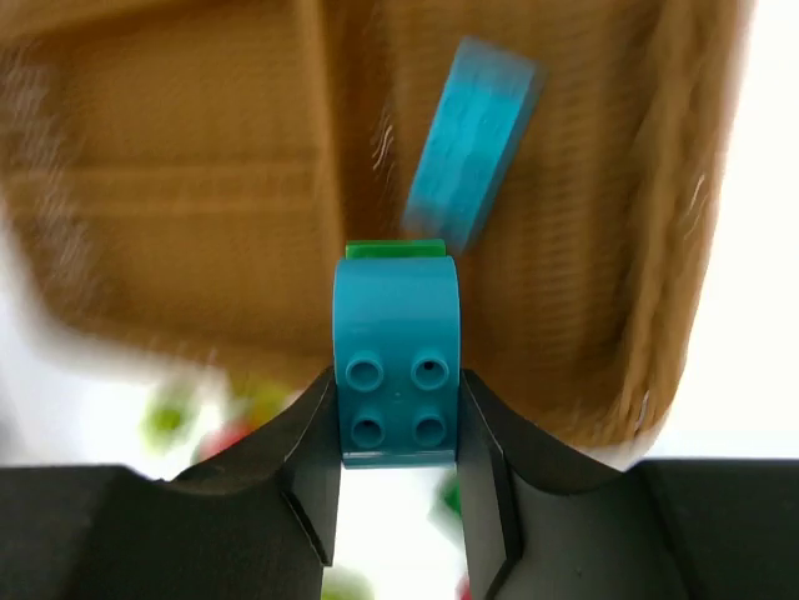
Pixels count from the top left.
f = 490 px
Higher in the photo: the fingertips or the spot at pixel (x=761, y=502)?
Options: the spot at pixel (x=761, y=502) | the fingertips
the fingertips
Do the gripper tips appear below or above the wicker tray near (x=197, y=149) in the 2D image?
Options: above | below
below
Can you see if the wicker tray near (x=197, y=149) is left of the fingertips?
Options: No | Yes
Yes
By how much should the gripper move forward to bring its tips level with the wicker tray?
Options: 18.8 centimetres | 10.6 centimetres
18.8 centimetres
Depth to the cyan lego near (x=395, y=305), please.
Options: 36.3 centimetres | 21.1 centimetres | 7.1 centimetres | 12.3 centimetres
12.3 centimetres
